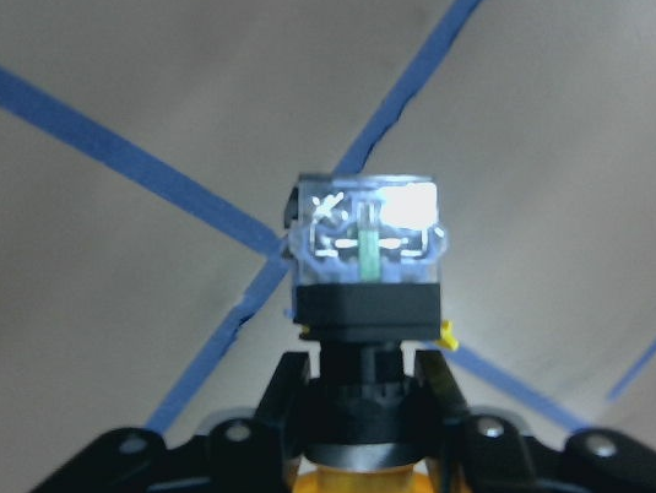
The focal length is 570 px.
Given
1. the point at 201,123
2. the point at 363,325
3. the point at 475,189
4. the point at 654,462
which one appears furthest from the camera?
the point at 475,189

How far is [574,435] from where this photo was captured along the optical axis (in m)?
0.112

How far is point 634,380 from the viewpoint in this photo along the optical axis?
0.293m

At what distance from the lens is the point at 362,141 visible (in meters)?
0.201

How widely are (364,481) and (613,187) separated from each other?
0.185 meters

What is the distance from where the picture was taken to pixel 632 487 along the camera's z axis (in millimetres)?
95

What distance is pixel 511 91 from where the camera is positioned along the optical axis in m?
0.217

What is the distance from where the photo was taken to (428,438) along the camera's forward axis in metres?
0.128

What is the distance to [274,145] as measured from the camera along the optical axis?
190 mm

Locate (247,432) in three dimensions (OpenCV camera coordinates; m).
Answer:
(-0.016, 0.036, 0.111)

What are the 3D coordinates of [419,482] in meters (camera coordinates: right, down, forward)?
(0.021, 0.053, 0.129)

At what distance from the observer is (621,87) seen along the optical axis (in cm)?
23.5

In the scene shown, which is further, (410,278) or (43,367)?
(43,367)

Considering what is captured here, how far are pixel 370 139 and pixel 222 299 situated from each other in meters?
0.077

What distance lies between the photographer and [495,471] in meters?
0.096

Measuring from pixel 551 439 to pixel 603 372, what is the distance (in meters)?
0.042

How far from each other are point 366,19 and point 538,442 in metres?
0.140

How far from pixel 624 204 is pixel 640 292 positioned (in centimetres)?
4.9

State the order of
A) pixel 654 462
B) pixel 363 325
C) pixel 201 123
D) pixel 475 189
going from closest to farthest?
pixel 654 462 < pixel 363 325 < pixel 201 123 < pixel 475 189

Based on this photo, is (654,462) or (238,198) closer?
(654,462)

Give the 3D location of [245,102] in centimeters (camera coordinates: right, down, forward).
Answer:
(-2.6, -4.6, 18.3)

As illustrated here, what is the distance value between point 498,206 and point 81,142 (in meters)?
0.155

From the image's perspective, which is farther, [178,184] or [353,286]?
[178,184]
